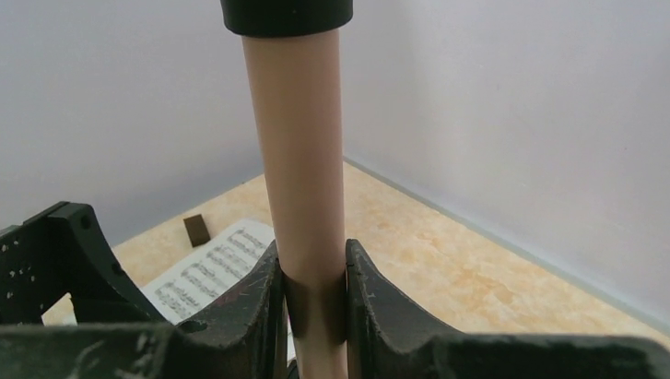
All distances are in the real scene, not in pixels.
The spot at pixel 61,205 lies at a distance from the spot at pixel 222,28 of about 51.5 cm.
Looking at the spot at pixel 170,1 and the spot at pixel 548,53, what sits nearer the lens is the spot at pixel 548,53.
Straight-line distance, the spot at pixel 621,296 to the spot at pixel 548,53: 33.2 cm.
